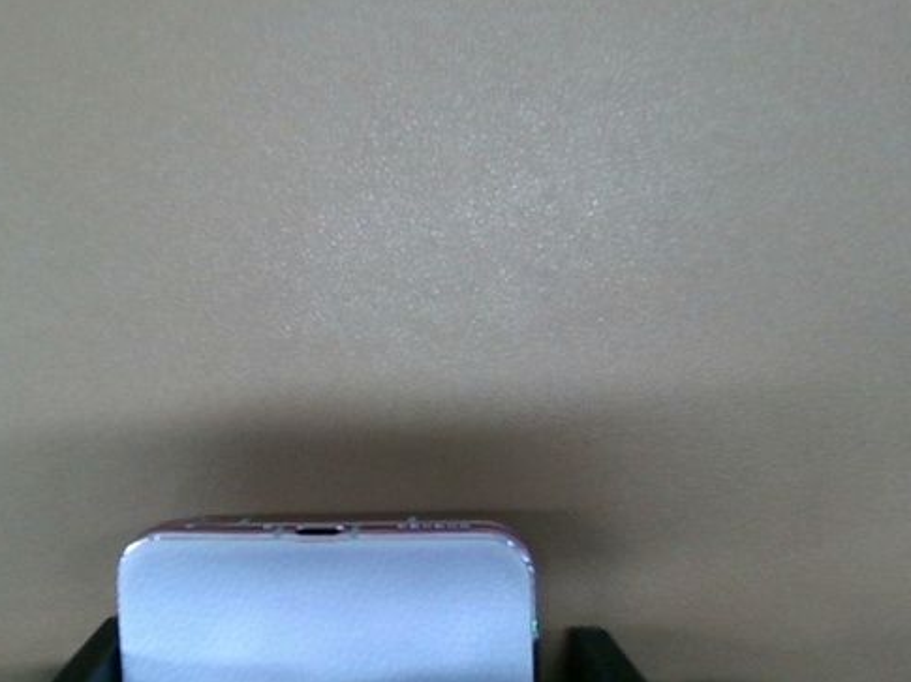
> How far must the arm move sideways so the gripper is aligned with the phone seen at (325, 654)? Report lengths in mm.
3 mm to the left
